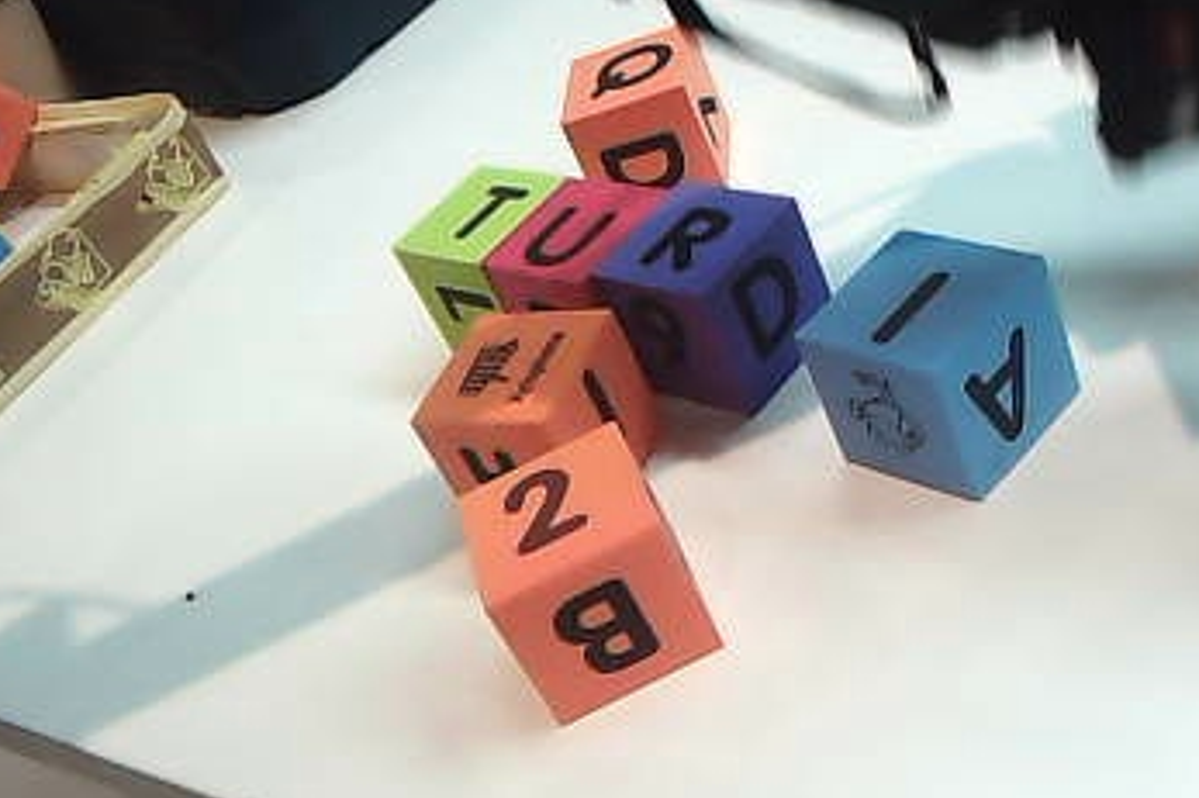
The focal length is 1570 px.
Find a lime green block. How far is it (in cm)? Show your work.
Location: (475, 236)
Opposite edges: (419, 297), (554, 174)
Size in the image = √((554 − 419)² + (297 − 174)²) = 183 px
True size ≈ 6.7 cm
Distance = focal length × true size / size in the image = 1570 × 6.7 / 183 = 57.5 cm
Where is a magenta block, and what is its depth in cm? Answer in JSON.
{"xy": [571, 243], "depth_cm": 52.1}
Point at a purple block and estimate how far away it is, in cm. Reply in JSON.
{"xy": [720, 291], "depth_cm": 47.3}
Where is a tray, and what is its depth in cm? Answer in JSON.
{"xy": [12, 298], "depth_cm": 70.4}
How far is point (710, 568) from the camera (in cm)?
45.5
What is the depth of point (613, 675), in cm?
42.5
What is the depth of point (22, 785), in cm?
182.8
